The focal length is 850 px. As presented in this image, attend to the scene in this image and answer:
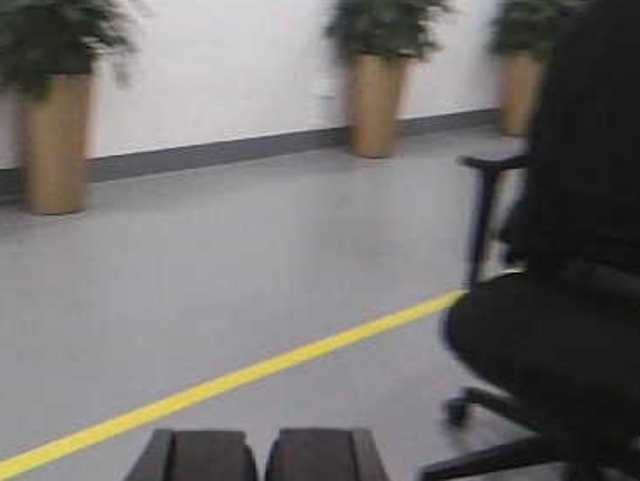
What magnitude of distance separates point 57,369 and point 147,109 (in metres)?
1.708

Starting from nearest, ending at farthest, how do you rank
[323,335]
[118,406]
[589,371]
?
[589,371] < [118,406] < [323,335]

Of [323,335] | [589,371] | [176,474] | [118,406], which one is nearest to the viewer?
[176,474]

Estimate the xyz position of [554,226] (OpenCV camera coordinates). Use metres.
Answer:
(0.456, -0.027, 1.707)

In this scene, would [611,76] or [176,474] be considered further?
[611,76]

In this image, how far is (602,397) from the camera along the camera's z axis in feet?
4.508

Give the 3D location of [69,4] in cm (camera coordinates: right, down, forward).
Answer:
(-89.5, -84.9, 298.9)

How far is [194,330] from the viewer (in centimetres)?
233.8

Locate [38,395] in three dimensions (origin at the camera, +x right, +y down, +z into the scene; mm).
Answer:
(-663, 368, 1963)

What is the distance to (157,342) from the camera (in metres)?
2.251

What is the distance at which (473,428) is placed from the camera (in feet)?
6.479

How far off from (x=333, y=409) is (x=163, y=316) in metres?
0.628

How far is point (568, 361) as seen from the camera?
4.699ft

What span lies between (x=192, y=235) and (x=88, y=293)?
642 millimetres

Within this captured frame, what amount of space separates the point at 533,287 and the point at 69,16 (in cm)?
206.8

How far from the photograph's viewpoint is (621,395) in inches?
53.59

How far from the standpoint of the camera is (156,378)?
2.075 meters

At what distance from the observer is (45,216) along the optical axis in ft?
10.005

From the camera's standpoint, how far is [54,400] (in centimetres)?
193.6

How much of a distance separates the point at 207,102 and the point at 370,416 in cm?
216.7

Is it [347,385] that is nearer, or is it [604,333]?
[604,333]

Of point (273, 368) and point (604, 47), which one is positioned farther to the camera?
point (273, 368)

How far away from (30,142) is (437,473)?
1.991 metres
